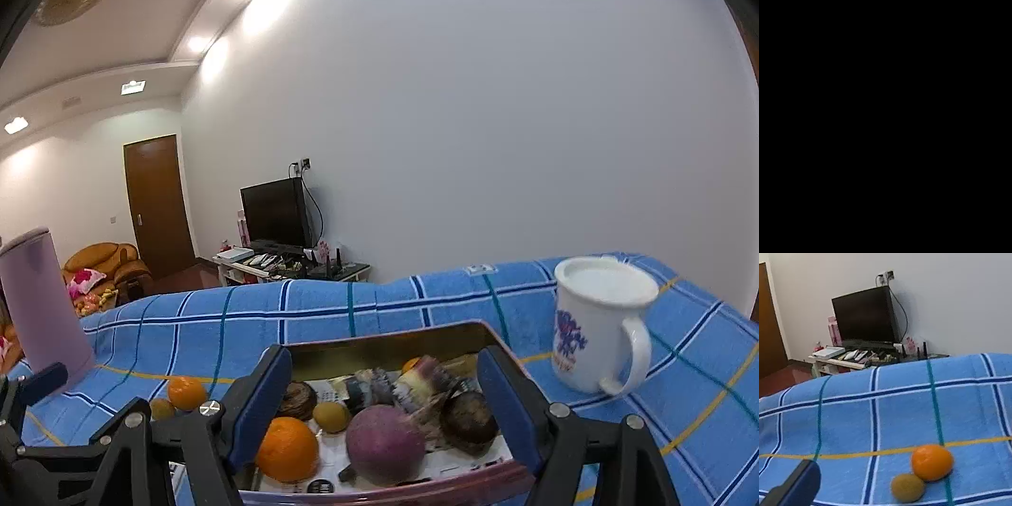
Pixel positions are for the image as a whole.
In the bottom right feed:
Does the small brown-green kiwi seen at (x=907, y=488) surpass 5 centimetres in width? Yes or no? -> no
